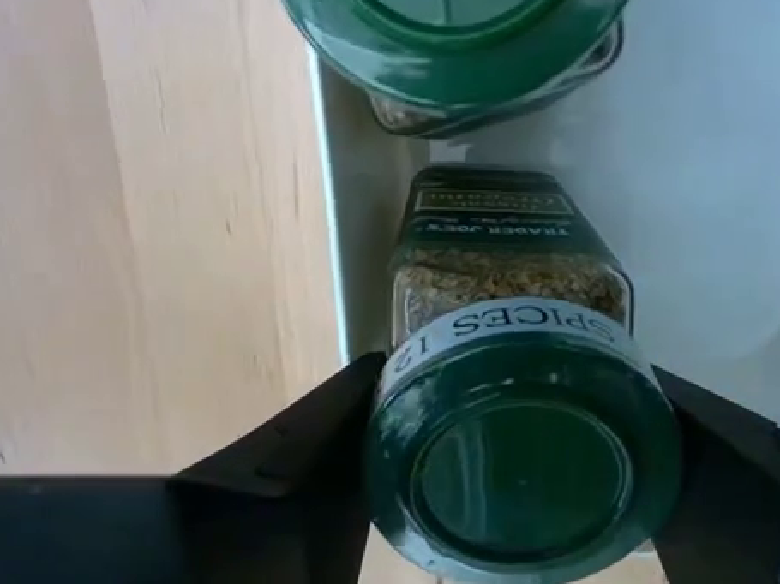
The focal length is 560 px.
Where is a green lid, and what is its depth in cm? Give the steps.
Pixel: (522, 473)
Endpoints: (366, 458), (679, 458)
Span in pixels = 679 − 366 = 313 px
Real span ≈ 4.1 cm
Depth = focal length × real span / span in pixels = 560 × 4.1 / 313 = 7.3 cm
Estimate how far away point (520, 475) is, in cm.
7.0
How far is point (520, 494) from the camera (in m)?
0.07
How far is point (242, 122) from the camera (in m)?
0.17
